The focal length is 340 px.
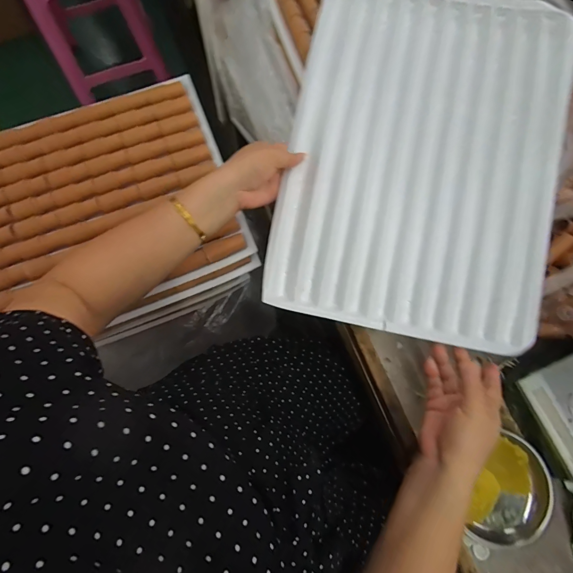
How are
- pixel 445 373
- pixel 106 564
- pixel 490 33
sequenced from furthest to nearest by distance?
1. pixel 490 33
2. pixel 445 373
3. pixel 106 564

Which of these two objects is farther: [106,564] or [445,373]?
[445,373]

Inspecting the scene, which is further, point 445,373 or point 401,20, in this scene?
point 401,20

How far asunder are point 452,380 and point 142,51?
1366mm

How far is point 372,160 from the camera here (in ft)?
1.385

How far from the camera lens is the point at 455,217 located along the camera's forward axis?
0.419 m

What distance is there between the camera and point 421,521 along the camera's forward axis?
0.325 m

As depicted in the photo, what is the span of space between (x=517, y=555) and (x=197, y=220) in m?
0.544

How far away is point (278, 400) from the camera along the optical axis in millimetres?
480

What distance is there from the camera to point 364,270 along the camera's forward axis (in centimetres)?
40.9

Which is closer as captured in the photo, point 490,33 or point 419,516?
point 419,516

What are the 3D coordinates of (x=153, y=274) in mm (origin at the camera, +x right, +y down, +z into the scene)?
(-149, -14, 373)

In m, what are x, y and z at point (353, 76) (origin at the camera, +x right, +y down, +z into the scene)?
(0.085, -0.269, 0.428)

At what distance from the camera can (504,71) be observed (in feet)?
1.423

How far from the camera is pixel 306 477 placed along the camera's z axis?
1.110ft

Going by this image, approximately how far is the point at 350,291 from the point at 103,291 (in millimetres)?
275

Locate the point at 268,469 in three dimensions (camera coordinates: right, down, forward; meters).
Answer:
(-0.019, 0.184, 0.343)

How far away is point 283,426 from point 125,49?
1708 mm

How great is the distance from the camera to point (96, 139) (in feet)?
1.582

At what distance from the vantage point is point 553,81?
0.425 m

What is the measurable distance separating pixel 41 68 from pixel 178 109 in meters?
1.565

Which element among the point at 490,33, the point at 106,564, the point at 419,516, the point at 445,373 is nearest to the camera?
the point at 106,564

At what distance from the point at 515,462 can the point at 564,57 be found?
0.511 metres
